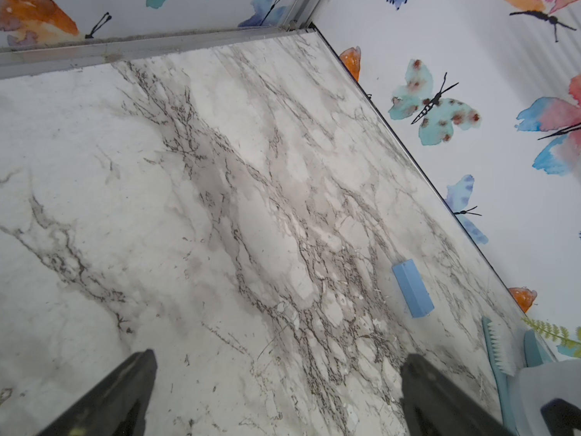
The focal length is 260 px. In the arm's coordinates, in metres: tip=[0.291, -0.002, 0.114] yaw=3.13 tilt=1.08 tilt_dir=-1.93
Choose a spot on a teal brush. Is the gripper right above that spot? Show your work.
Teal brush: at (498, 349)
Spot straight below the gripper: (188, 366)
Error right in the picture ~ 0.426 m
Error up in the picture ~ 0.020 m
Picture right, in the arm's axes = (cos(yaw), sin(yaw)) = (cos(3.13), sin(3.13)) = (-1.000, 0.012)
Picture up, in the arm's axes = (-sin(yaw), cos(yaw)) = (-0.012, -1.000)
Move = error right * picture right + error up * picture up = 0.426 * (-1.000, 0.012) + 0.020 * (-0.012, -1.000) = (-0.426, -0.015) m
Goal = tip + move = (0.291, -0.002) + (-0.426, -0.015) = (-0.135, -0.017) m
Distance to move = sqrt((-0.426)**2 + (-0.015)**2) = 0.426 m
Lined up (within 0.02 m)? 0.426 >= 0.02, so no
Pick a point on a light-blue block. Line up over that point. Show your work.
Light-blue block: at (412, 289)
Spot straight below the gripper: (188, 366)
Error right in the picture ~ 0.249 m
Error up in the picture ~ 0.077 m
Picture right, in the arm's axes = (cos(yaw), sin(yaw)) = (cos(3.13), sin(3.13)) = (-1.000, 0.012)
Picture up, in the arm's axes = (-sin(yaw), cos(yaw)) = (-0.012, -1.000)
Move = error right * picture right + error up * picture up = 0.249 * (-1.000, 0.012) + 0.077 * (-0.012, -1.000) = (-0.250, -0.074) m
Goal = tip + move = (0.291, -0.002) + (-0.250, -0.074) = (0.041, -0.076) m
Distance to move = sqrt((-0.250)**2 + (-0.074)**2) = 0.261 m
Lined up already (within 0.02 m)? 0.261 >= 0.02, so no
